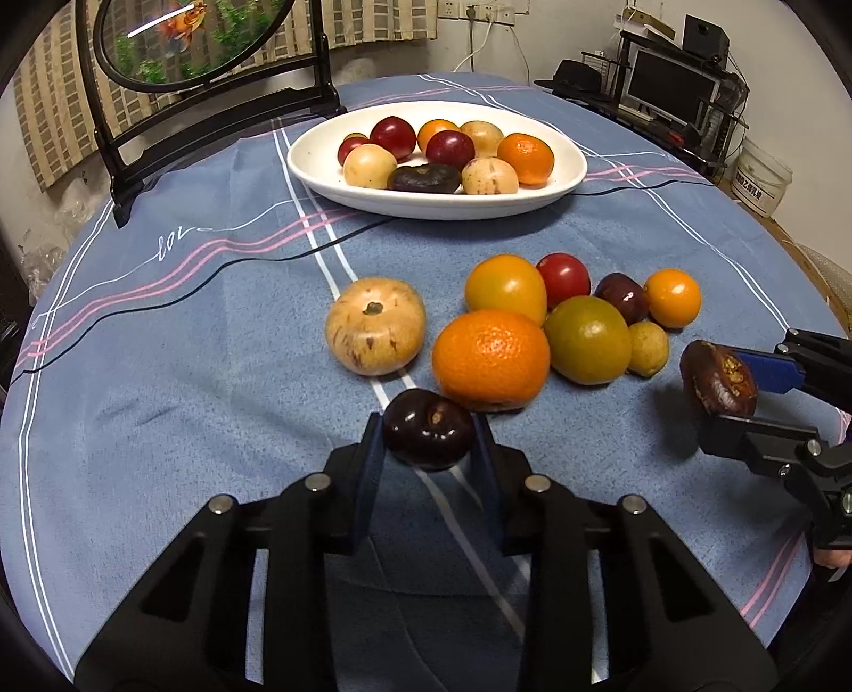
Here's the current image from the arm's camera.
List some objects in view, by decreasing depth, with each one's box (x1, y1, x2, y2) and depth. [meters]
white oval plate: [287, 101, 587, 220]; 0.243 m
yellow-orange round fruit: [417, 119, 460, 154]; 0.236 m
red cherry tomato: [370, 116, 416, 161]; 0.234 m
red cherry tomato: [337, 135, 370, 166]; 0.226 m
red cherry tomato: [425, 130, 476, 171]; 0.211 m
yellow-orange round fruit: [497, 133, 555, 187]; 0.209 m
beige speckled round fruit: [343, 143, 397, 190]; 0.199 m
beige speckled round fruit: [462, 158, 519, 195]; 0.193 m
red cherry tomato: [536, 253, 591, 309]; 0.148 m
yellow-orange round fruit: [644, 268, 702, 329]; 0.140 m
yellow-orange round fruit: [465, 254, 547, 327]; 0.136 m
small yellow fruit: [628, 322, 669, 378]; 0.127 m
green round fruit: [544, 296, 632, 385]; 0.118 m
yellow-orange round fruit: [432, 309, 550, 411]; 0.107 m

